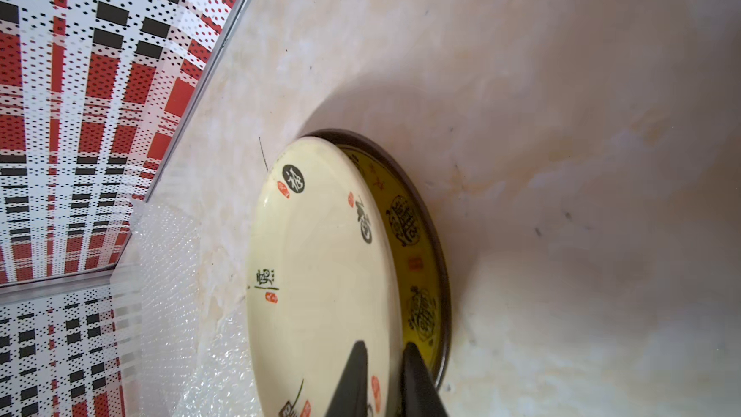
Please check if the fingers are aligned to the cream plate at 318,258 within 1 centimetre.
No.
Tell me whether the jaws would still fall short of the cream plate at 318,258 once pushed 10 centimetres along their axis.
No.
